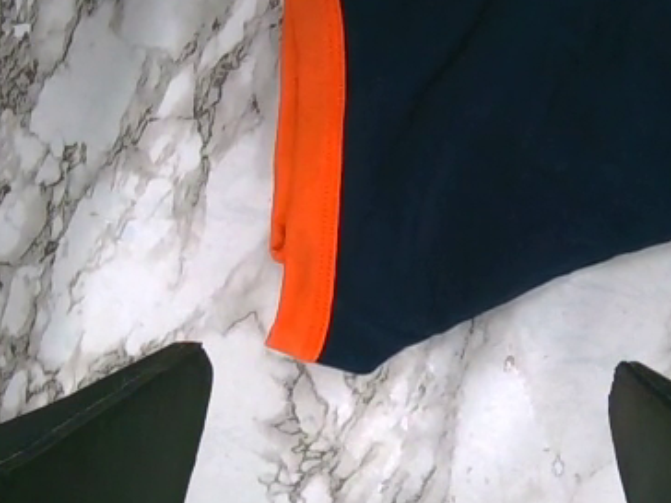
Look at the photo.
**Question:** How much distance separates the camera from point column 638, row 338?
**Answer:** 10.0 in

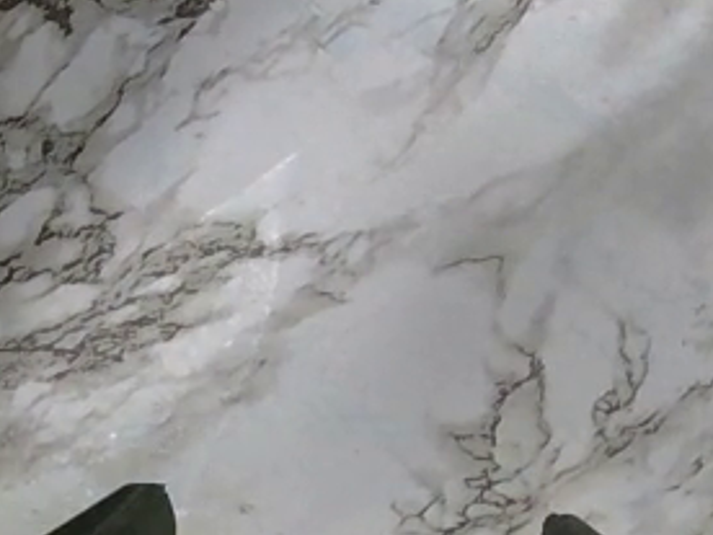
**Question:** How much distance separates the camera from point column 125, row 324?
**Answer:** 10.4 in

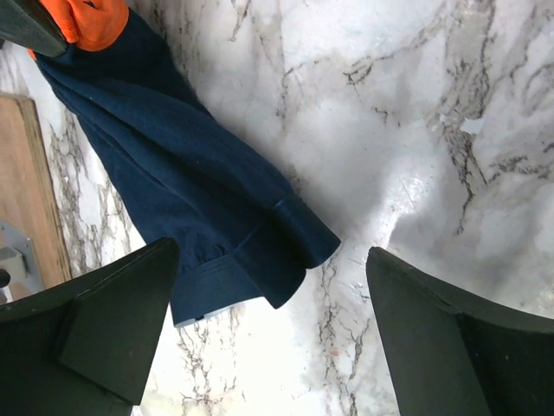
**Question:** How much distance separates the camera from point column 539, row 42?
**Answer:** 4.3 in

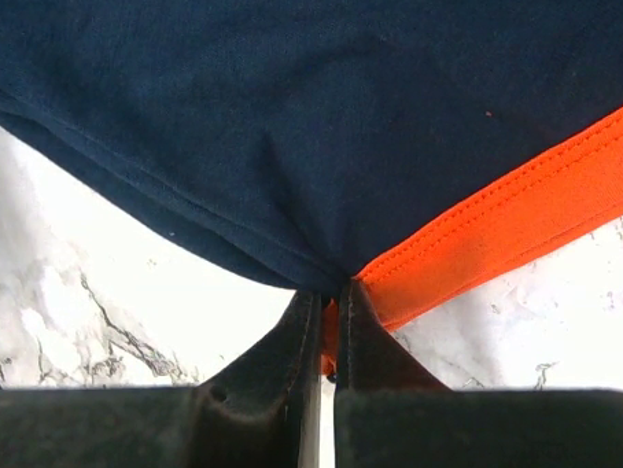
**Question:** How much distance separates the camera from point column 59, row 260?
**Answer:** 7.1 in

